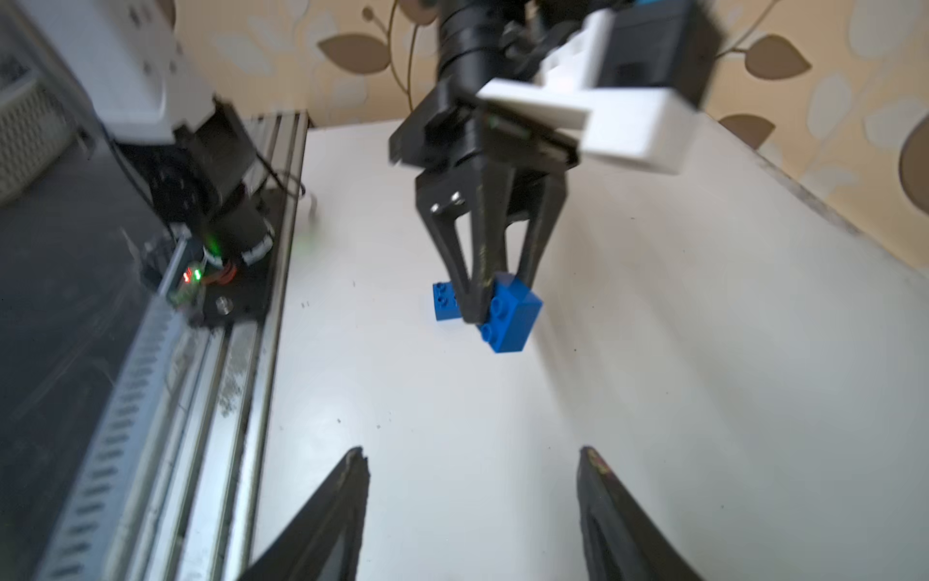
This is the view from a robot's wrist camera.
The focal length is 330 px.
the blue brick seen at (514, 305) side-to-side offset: right: 2.0 cm
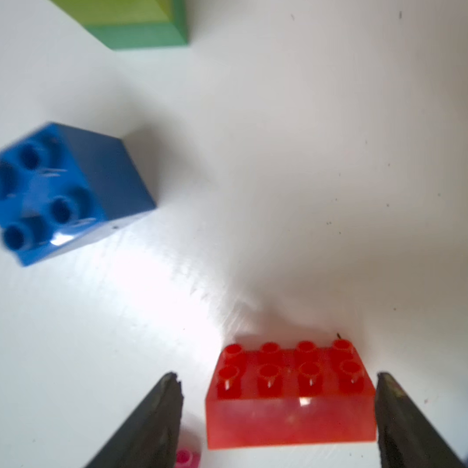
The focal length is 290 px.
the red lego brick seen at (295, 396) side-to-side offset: right: 0.6 cm
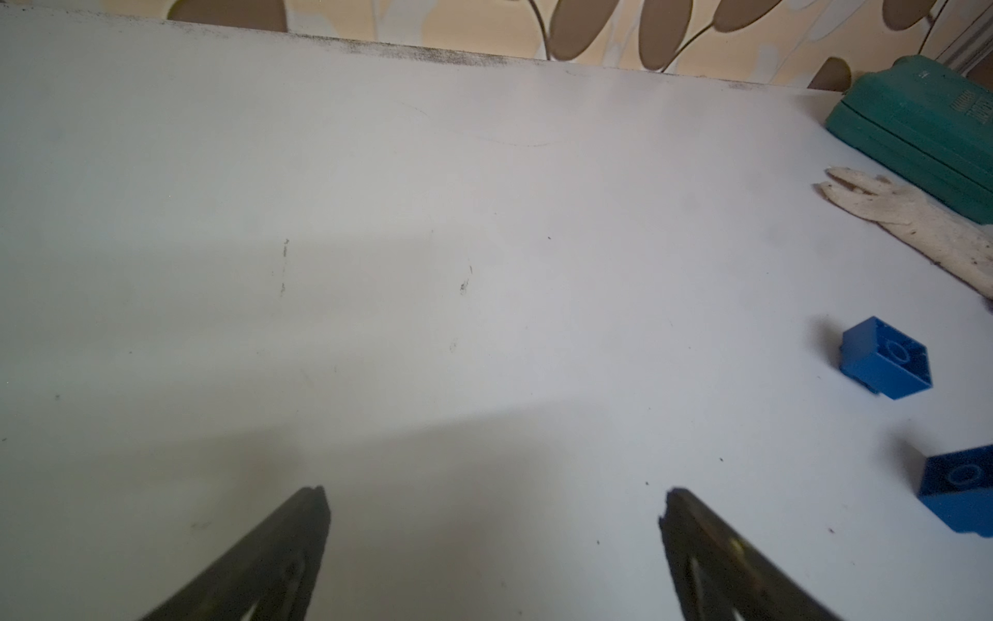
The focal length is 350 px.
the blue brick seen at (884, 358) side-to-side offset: right: 21.9 cm
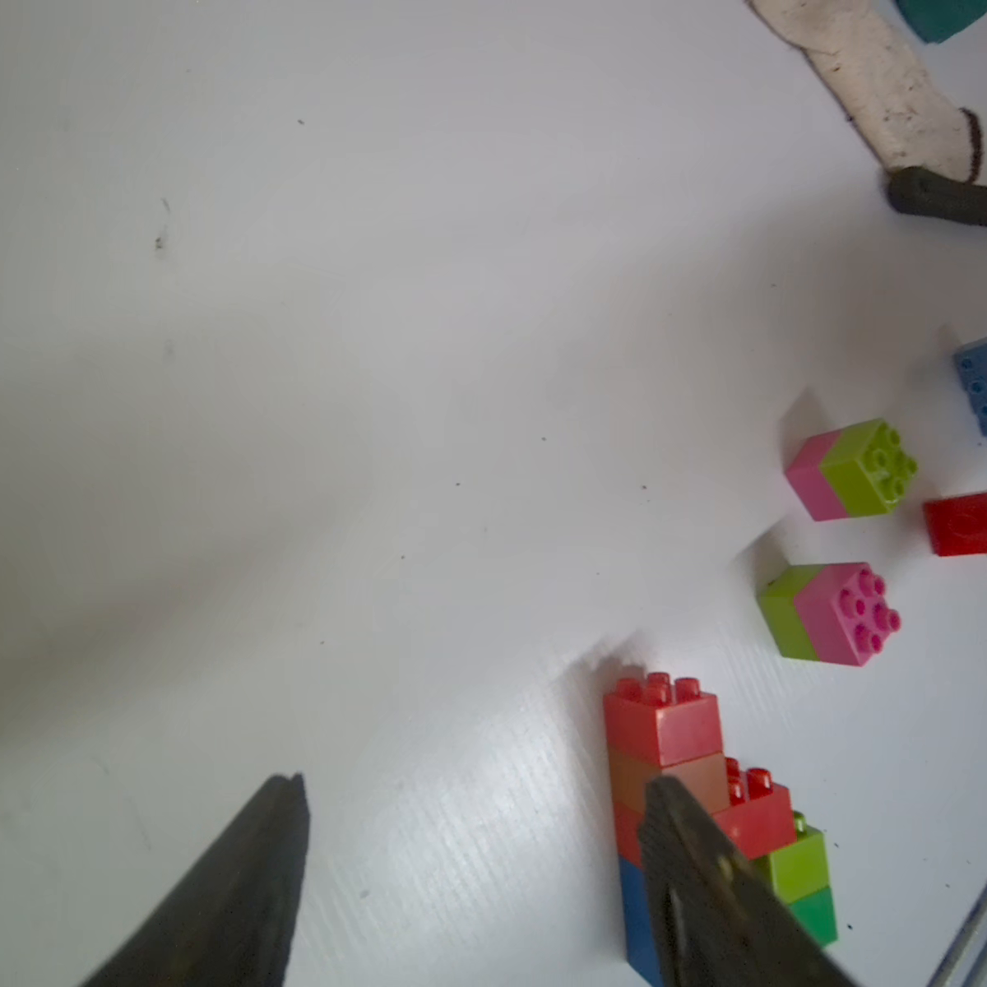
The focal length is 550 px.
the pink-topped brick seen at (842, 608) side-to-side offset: right: 15.8 cm
